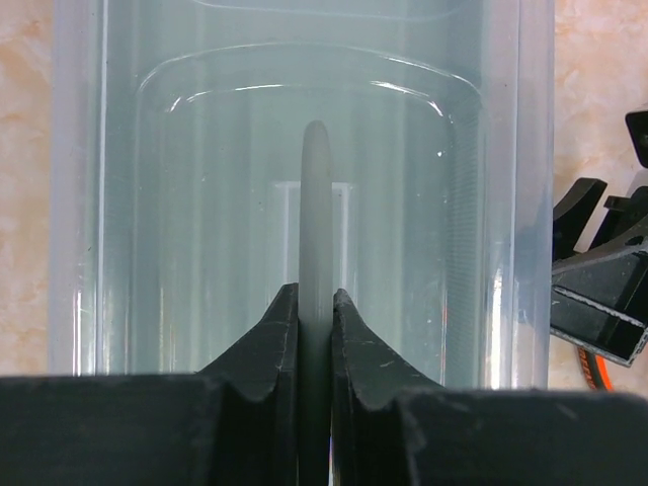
### Distance from point (615, 217) to point (611, 48)? (Unit: cm)
20.6 cm

### Distance from point (486, 402) to point (580, 256)? (Unit: cm)
24.4 cm

### Distance from point (616, 456) to point (598, 201)? (Unit: cm)
32.7 cm

### Please report the distance between the lens and point (611, 48). (Unit: cm)
39.8 cm

### I want the one farther from the camera, point (615, 217) or point (41, 352).
point (41, 352)

### Guess how far point (486, 402) is from the lens. (Unit: cm)
3.4 cm

### Find the distance between point (616, 456) and the camera. (Unit: cm)
3.0 cm

### How far into the scene is point (598, 201), counting from the camera? (Unit: cm)
30.6 cm

